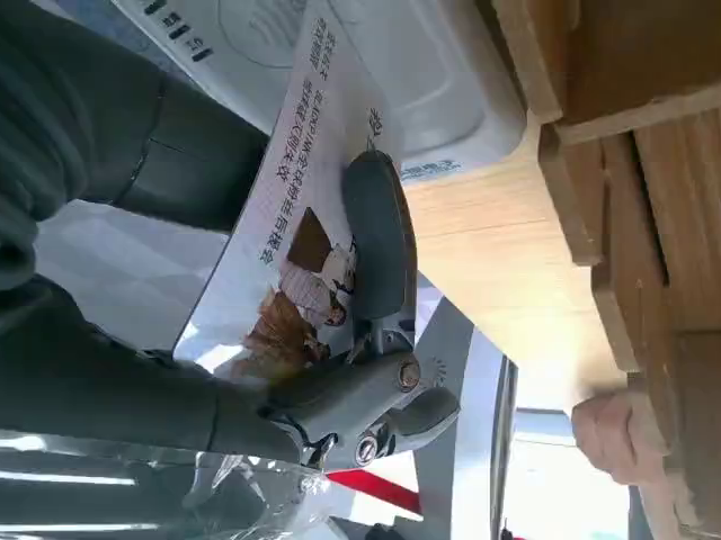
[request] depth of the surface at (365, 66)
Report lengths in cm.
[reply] 12.8 cm from the camera.
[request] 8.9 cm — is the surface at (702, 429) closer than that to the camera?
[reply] No.
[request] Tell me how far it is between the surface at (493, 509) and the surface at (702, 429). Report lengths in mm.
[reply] That's roughly 1370 mm.
